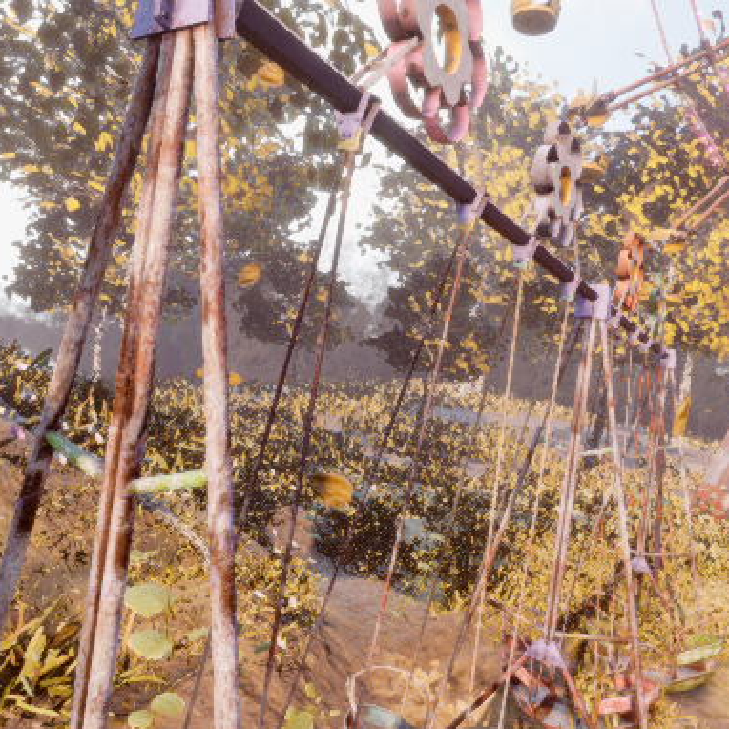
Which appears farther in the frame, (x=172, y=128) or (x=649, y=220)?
(x=649, y=220)

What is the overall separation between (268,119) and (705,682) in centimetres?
4020

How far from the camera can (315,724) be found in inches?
336

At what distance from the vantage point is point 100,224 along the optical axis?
103 inches

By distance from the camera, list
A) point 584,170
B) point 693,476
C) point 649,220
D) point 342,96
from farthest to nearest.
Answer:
point 693,476
point 649,220
point 584,170
point 342,96

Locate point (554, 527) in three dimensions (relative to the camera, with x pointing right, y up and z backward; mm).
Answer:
(6548, -5584, -19828)

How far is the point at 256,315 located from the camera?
149 ft

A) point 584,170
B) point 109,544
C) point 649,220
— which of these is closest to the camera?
point 109,544

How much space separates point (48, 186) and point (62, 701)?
148ft

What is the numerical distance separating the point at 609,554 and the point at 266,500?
10405 mm

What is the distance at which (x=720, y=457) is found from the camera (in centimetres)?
2600

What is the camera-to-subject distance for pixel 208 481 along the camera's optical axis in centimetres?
212

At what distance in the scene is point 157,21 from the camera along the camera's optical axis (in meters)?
2.44

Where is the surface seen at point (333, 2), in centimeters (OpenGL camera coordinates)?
(-67, 957, -1709)

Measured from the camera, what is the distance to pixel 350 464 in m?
30.1

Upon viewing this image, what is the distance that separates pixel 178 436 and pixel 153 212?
16.3m

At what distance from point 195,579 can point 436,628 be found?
16.5ft

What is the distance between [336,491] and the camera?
363 cm

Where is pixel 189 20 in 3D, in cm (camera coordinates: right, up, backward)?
(-60, 123, -239)

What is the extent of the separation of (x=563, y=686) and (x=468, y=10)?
412 inches

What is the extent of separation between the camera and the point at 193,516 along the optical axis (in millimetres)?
11609

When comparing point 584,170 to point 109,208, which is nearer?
point 109,208
